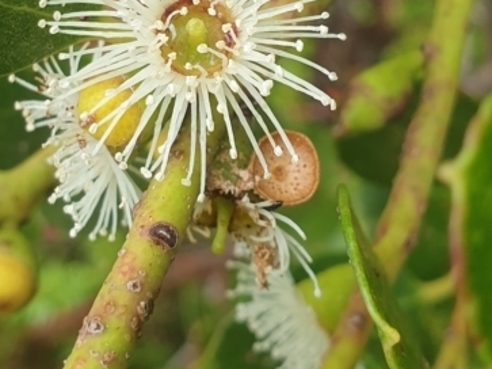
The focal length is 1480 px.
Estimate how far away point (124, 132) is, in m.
0.117
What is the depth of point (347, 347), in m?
0.121
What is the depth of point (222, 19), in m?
0.126
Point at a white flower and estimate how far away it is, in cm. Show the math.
Position in the image: (189, 40)
Edges: (42, 2), (332, 102)
Size in pixels = √((332 - 42)² + (102 - 2)²) = 307 px
Real size ≈ 2.5 cm
Distance from the camera = focal length × real size / size in pixels = 1480 × 2.5 / 307 = 12.1 cm
